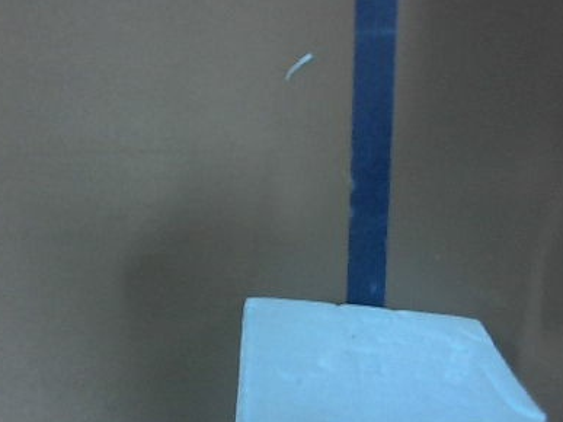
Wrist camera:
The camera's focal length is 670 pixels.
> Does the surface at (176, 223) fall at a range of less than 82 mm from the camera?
no
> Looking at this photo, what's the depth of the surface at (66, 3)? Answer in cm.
15.5 cm, roughly.
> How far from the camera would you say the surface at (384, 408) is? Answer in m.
Close to 0.128 m.
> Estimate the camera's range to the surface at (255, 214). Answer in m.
The surface at (255, 214) sits about 0.169 m away.
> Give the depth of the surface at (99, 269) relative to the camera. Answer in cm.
17.2 cm from the camera.
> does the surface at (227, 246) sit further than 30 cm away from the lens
no
